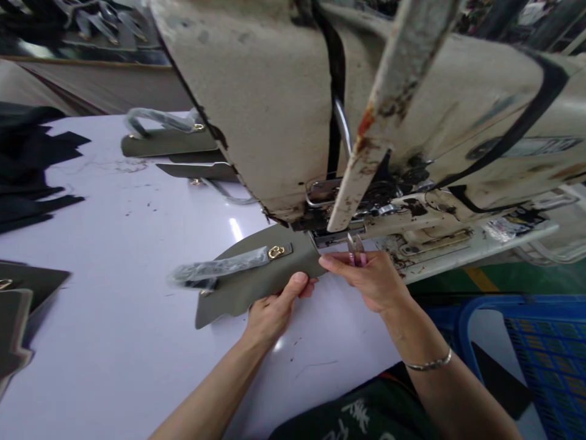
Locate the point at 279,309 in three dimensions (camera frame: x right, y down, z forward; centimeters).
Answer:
(-1.3, 13.4, 23.2)

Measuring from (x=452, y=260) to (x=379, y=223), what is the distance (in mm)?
285

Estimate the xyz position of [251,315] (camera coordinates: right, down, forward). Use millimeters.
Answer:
(-46, 153, 255)

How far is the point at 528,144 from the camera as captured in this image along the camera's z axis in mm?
90

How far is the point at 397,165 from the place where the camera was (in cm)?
10.6

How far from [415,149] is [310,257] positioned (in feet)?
0.657

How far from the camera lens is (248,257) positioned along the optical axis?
26.7 centimetres

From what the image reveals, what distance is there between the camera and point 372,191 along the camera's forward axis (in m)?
0.115

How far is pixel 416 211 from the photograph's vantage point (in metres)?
0.285

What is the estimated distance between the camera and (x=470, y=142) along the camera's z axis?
0.086 metres

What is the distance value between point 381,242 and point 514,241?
0.397 metres

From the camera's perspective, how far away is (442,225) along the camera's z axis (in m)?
0.297

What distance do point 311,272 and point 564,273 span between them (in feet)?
7.832

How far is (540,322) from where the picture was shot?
1.395 ft

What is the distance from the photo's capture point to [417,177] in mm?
101

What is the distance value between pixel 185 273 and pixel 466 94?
31.2 cm

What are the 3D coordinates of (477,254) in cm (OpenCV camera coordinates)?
(46.1, 11.7, 37.4)

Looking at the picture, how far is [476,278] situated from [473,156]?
60.53 inches
